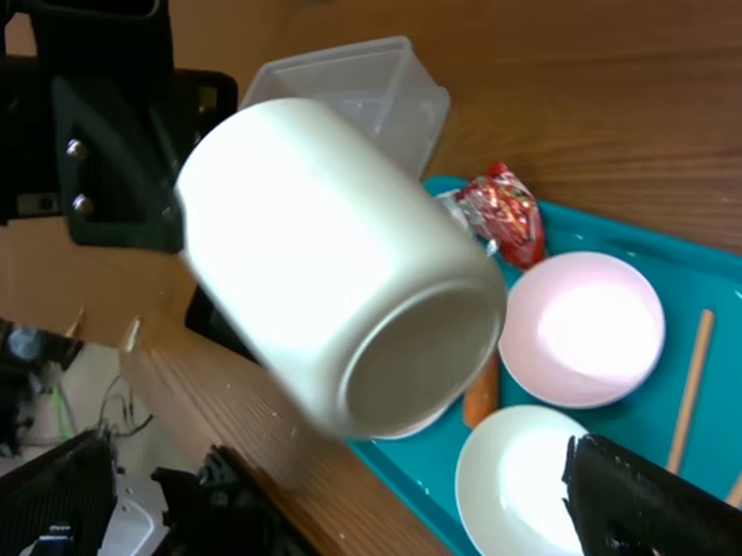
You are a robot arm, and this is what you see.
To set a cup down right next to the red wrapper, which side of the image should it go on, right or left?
right
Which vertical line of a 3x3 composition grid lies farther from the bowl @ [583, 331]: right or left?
left
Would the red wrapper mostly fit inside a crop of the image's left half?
no
